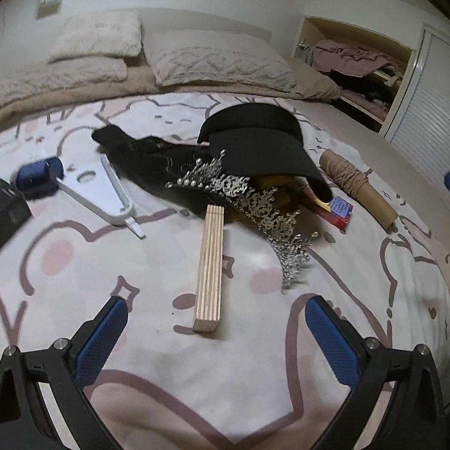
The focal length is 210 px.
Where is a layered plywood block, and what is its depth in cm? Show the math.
Pixel: (211, 266)
Edge pixels: (198, 268), (222, 270)
Apparent size = sqrt((222 - 198)**2 + (270 - 268)**2) = 24 px
Actual size ~ 1.9 cm
Distance from the camera = focal length * actual size / apparent size = 210 * 1.9 / 24 = 16.6 cm
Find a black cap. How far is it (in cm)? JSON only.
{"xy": [258, 145], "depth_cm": 22.6}
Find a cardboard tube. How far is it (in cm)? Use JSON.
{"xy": [355, 183], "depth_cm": 32.5}
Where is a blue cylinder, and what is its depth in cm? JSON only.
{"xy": [40, 173], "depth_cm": 21.2}
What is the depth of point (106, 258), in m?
0.19
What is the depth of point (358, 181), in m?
0.32
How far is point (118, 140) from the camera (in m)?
0.28
